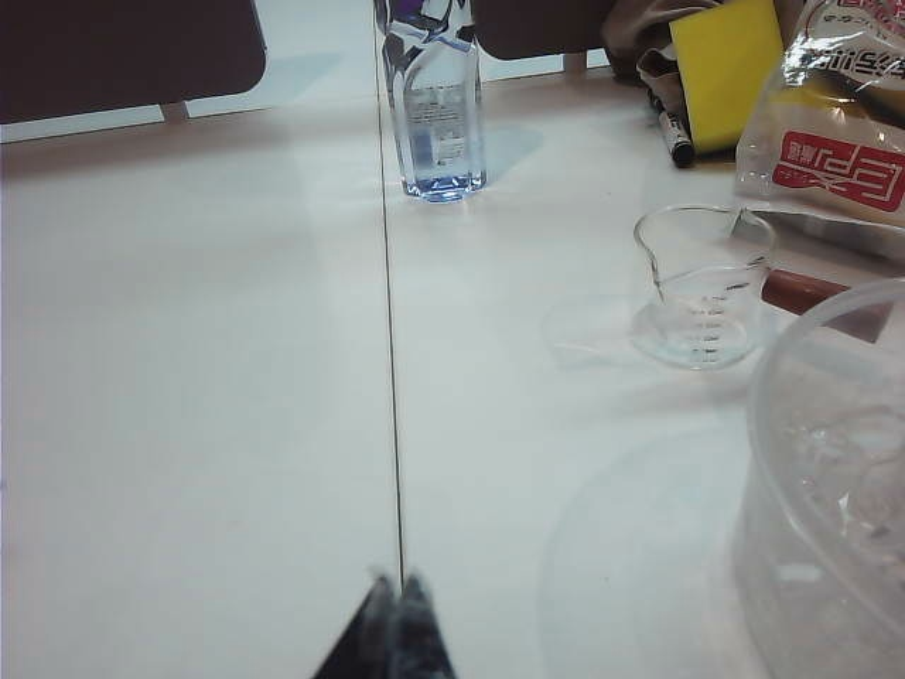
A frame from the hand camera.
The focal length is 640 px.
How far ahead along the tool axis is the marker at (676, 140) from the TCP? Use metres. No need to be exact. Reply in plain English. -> Around 0.41m to go.
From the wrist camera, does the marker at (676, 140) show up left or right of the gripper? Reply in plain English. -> My answer: right.
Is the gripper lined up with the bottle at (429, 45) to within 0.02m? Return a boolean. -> false
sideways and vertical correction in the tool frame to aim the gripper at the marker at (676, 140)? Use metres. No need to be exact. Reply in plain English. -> You'd move 0.16m to the right and 0.04m down.
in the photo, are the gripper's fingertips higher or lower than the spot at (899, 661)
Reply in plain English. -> The gripper's fingertips are higher in the photo.
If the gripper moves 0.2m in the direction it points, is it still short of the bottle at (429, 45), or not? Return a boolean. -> true
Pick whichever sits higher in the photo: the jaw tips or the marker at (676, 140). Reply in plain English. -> In the photo, the marker at (676, 140) appears higher than the jaw tips.
